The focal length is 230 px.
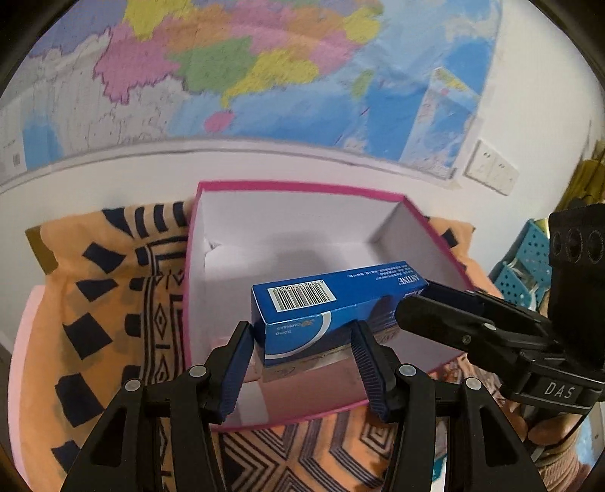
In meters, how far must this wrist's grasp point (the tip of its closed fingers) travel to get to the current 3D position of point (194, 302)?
0.09

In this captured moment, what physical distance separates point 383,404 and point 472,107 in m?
0.47

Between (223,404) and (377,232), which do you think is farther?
(377,232)

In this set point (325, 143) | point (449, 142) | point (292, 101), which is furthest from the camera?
point (449, 142)

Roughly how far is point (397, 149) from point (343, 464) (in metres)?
0.41

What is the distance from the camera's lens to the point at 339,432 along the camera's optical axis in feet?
0.62

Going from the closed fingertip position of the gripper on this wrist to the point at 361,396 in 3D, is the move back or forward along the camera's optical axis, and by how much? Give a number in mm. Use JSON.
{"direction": "forward", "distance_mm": 74}

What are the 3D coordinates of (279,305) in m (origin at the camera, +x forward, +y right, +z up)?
(0.102, -0.011, -0.017)

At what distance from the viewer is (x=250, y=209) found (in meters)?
0.28

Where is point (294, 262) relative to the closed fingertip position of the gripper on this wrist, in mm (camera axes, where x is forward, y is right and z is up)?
(192, -13, 40)

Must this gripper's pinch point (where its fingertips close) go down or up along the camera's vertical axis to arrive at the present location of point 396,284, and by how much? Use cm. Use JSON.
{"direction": "up", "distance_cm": 2.4}

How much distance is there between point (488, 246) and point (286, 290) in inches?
31.62

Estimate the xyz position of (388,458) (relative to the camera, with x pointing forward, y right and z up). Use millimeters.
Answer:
(169, 89, -200)

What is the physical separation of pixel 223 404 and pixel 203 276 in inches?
8.62

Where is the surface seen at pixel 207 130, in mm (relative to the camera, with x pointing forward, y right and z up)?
(231, -117, 165)

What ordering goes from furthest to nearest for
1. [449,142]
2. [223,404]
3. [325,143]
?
[449,142] → [325,143] → [223,404]

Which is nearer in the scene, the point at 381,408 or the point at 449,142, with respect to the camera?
the point at 381,408

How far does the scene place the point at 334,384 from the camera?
0.671ft

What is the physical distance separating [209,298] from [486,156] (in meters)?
0.57

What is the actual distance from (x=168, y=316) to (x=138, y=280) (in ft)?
0.25

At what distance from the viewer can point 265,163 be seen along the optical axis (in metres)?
0.29

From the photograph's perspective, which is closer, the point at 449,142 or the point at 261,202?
the point at 261,202

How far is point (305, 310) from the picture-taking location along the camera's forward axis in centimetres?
10.3

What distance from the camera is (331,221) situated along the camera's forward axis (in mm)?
331

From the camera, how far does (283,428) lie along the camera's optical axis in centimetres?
18.2

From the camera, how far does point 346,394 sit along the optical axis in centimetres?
20.2

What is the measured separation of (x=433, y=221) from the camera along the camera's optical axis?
41.2 cm
